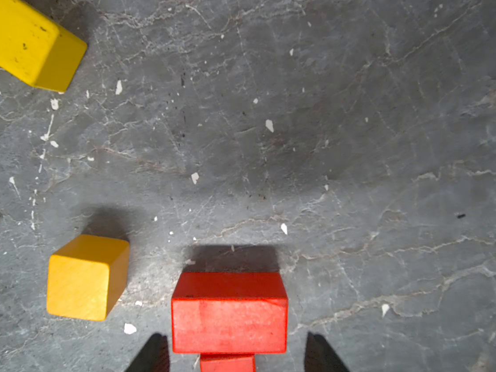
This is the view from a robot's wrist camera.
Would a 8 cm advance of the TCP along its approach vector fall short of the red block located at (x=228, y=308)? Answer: No
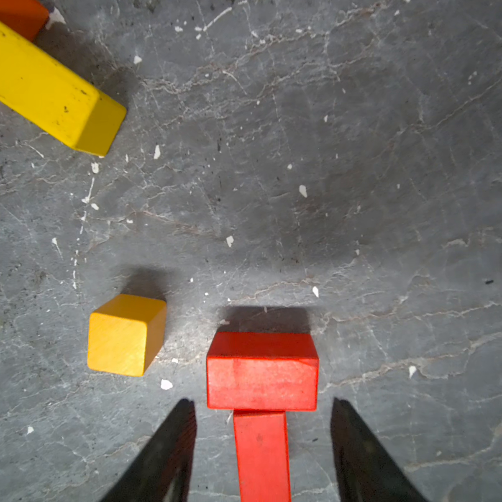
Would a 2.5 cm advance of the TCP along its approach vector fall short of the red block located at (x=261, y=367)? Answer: Yes
